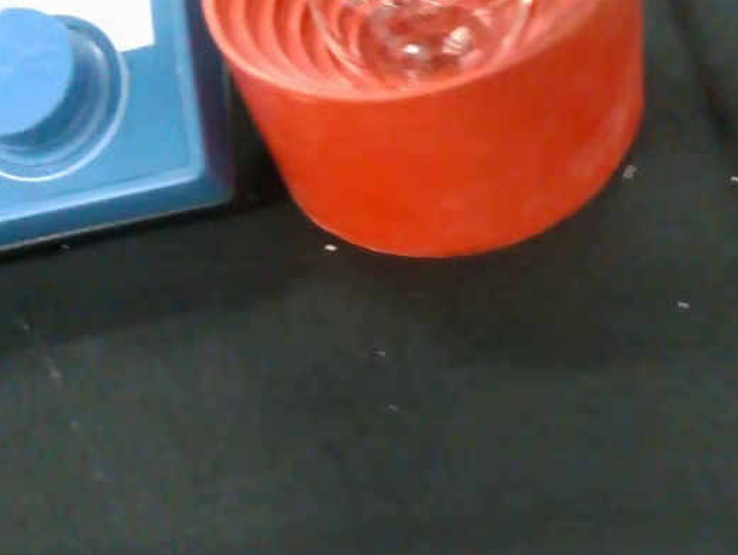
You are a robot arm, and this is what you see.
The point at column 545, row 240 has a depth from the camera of 0.192 m.
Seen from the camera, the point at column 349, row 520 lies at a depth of 0.167 m.
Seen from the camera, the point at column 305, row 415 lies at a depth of 0.182 m.
